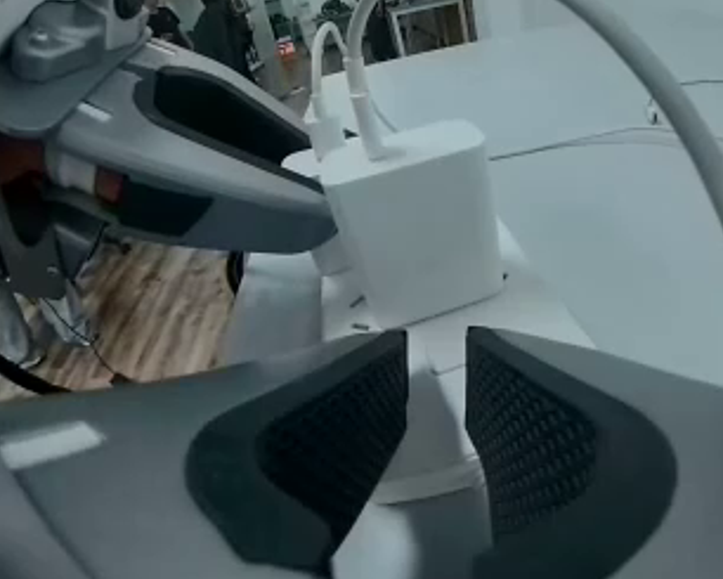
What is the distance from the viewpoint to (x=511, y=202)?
21.7cm

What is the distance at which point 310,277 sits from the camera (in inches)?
8.81

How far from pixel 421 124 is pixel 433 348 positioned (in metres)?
0.293

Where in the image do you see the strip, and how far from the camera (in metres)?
(433, 466), 0.114 metres

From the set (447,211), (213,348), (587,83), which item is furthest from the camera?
(213,348)

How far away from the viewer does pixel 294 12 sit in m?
4.245

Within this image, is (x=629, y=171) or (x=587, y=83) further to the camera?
(x=587, y=83)

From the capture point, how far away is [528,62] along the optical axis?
42.2cm

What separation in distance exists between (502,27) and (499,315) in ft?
8.679

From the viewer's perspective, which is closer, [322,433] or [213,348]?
[322,433]

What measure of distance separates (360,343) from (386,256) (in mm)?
34

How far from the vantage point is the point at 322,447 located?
3.57 inches

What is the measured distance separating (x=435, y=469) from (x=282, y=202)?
9.8cm

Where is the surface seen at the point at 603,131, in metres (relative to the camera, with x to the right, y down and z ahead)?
(0.207, -0.125, 0.236)

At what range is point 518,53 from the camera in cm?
47.9

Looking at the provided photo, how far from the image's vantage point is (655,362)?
120 mm

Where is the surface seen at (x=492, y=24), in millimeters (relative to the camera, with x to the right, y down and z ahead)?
(869, -1808, 1870)

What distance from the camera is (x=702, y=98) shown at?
21.3 centimetres
